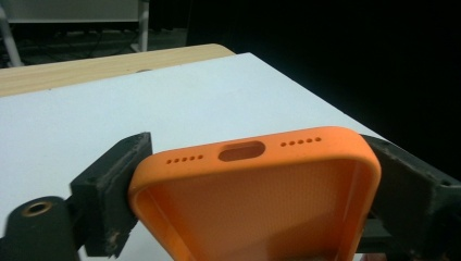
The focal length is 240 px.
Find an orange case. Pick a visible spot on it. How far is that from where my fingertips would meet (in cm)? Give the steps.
Where the fingertips would meet: pixel (250, 146), depth ≈ 11.4 cm
Orange case: pixel (263, 198), depth ≈ 8.1 cm
Ahead = object depth - fingertip depth = 8.1 - 11.4 = -3.3 cm
Right of the fingertips ≈ 0.2 cm
Down from the fingertips ≈ 1.6 cm
Straight-line distance = √(ahead² + right² + down²) = √((-3.3)² + 0.2² + 1.6²) = 3.7 cm
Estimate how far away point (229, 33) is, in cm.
149.5
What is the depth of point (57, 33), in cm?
163.4
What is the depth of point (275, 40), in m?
1.191
